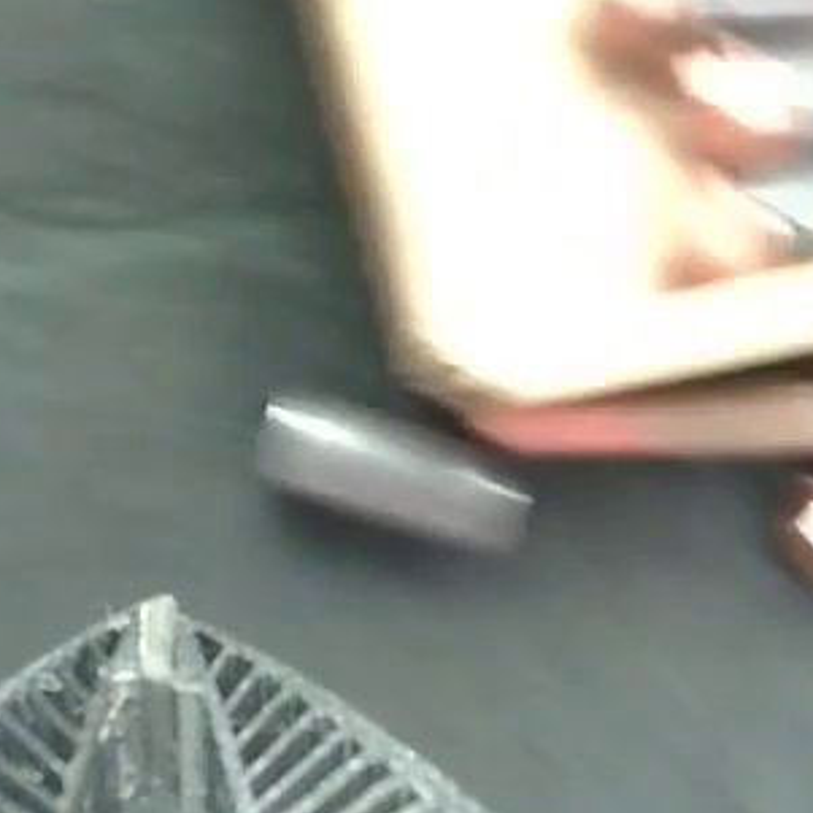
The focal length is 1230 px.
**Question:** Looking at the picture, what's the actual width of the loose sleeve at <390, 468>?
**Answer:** approx. 1.7 centimeters

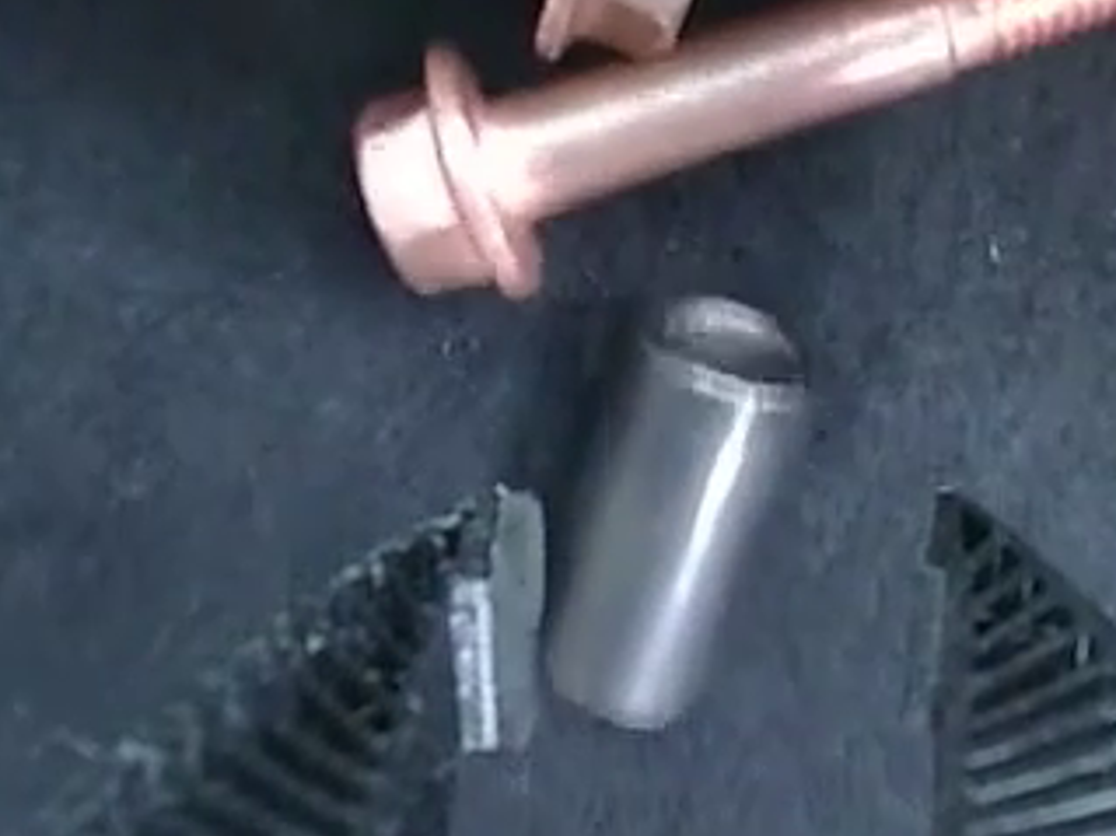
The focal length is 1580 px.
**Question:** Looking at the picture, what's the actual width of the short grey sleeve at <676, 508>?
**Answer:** approx. 1.8 centimeters

